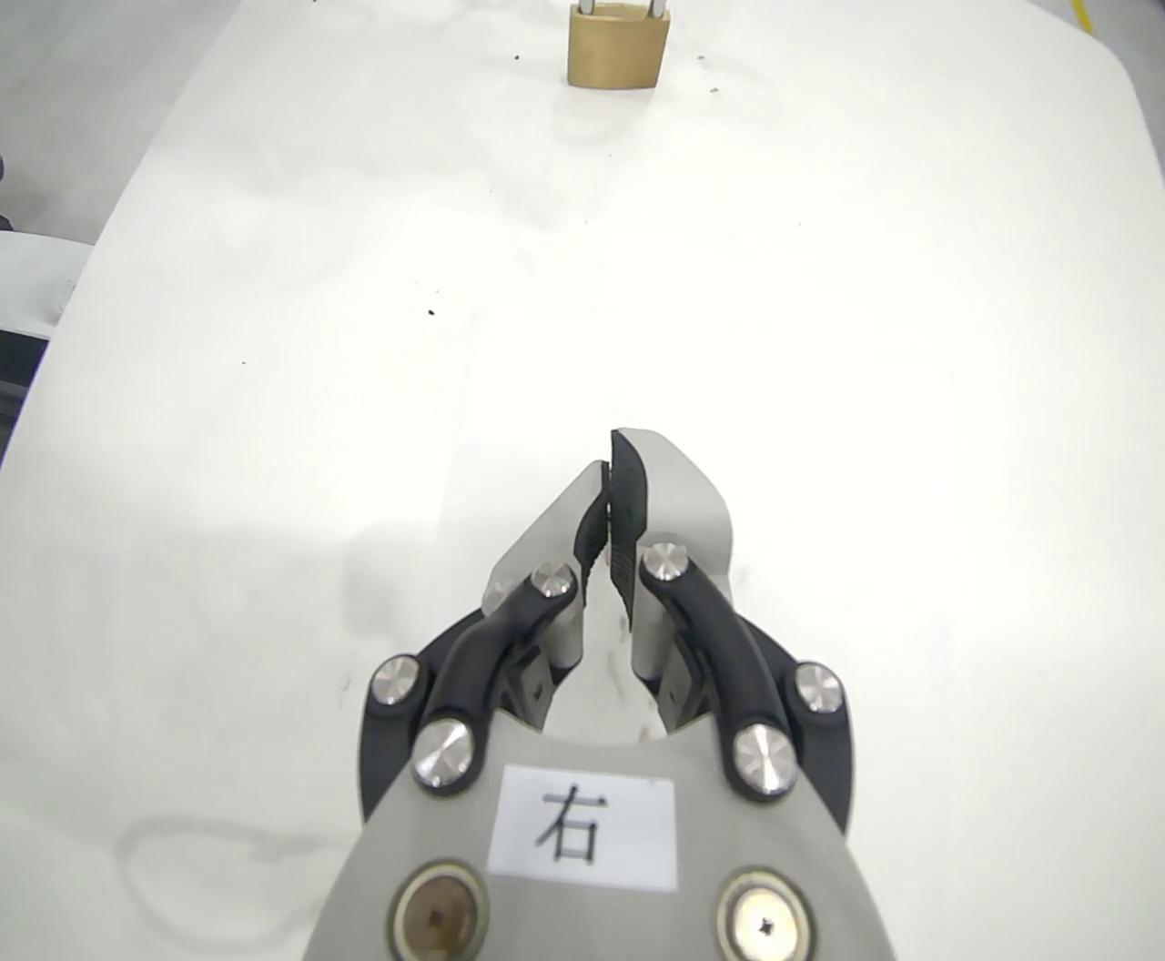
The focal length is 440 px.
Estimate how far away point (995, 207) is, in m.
0.209
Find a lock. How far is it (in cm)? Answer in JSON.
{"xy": [621, 48], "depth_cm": 19.0}
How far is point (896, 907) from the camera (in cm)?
13.8
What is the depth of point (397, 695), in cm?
6.4
